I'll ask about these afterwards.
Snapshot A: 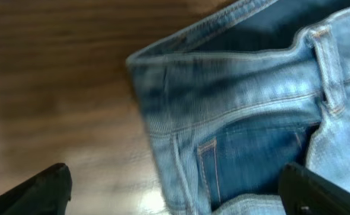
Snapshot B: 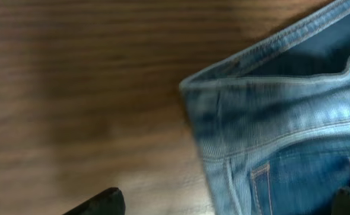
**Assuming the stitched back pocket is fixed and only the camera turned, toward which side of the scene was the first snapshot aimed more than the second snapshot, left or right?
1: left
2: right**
2

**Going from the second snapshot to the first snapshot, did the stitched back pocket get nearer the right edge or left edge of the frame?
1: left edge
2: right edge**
1

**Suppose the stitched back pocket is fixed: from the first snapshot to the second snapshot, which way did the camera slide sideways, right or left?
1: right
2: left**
2

